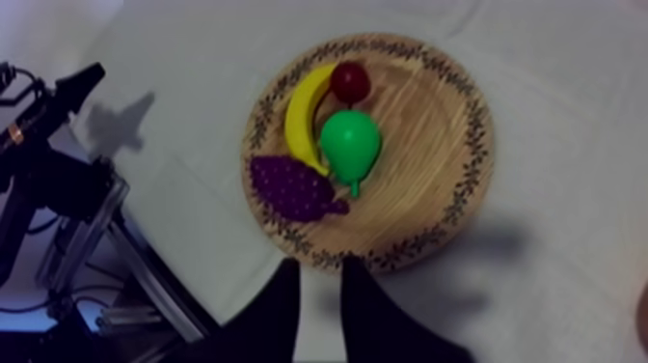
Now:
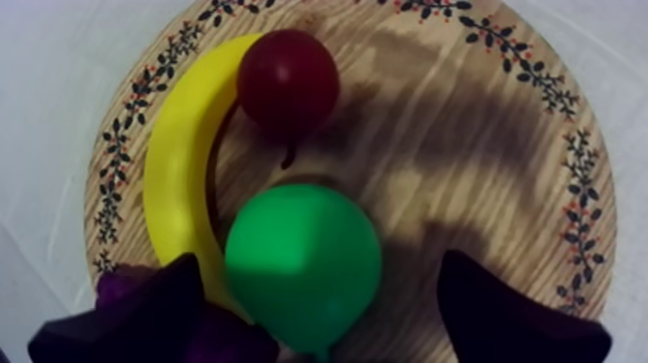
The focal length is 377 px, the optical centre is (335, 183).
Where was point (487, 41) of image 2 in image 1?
[433, 67]
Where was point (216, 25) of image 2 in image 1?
[319, 60]
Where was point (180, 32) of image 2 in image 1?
[303, 61]
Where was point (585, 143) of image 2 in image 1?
[476, 105]
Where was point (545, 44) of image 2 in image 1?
[458, 66]
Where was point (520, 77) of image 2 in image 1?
[446, 80]
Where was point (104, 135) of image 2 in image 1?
[260, 102]
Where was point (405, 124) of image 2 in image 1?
[396, 100]
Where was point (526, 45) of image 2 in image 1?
[450, 67]
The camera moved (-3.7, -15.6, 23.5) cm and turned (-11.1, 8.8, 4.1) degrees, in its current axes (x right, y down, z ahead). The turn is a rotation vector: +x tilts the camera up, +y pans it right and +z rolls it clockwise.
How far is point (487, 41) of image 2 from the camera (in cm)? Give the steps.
Match in image 1: (433, 67)
Lens distortion: too large to triangulate
Depth by eye ≈ 17.4 cm
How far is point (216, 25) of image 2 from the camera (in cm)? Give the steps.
Match in image 1: (319, 60)
Lens distortion: too large to triangulate
Depth by eye ≈ 19.3 cm
